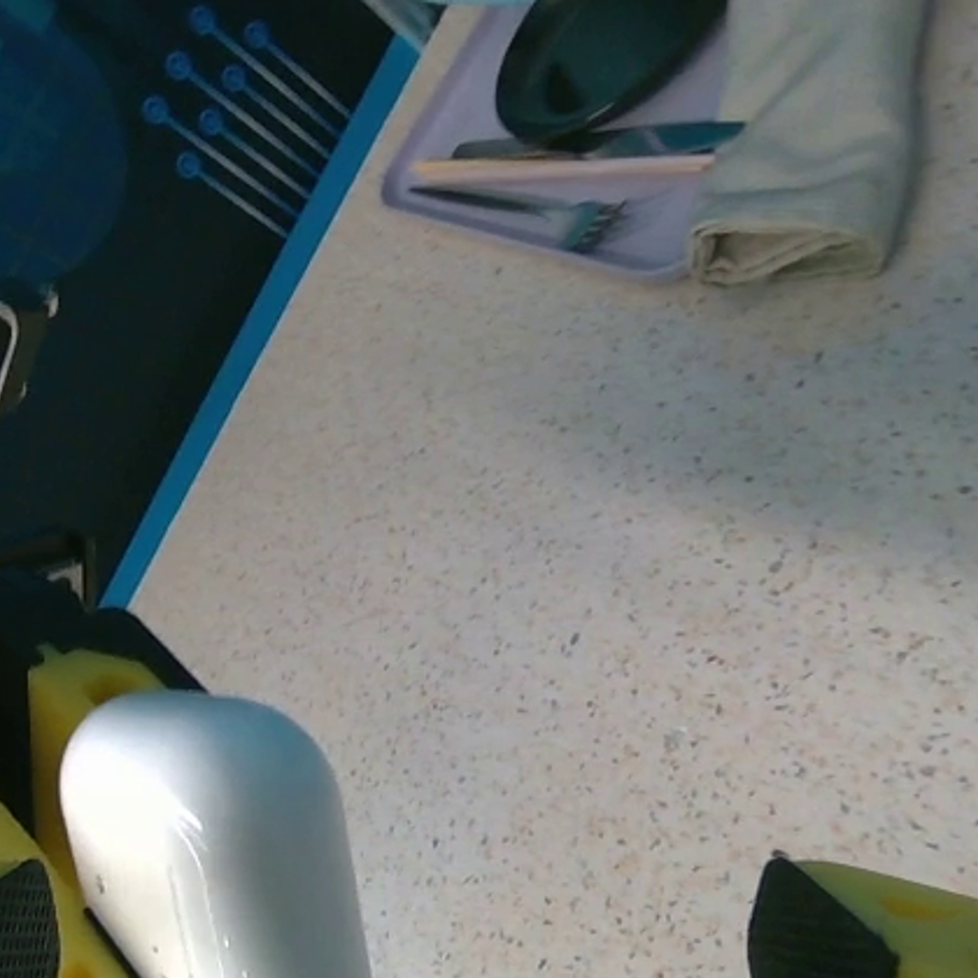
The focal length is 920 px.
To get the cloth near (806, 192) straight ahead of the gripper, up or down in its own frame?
up
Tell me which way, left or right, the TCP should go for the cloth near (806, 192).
right
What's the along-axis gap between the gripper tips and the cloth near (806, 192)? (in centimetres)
28.8
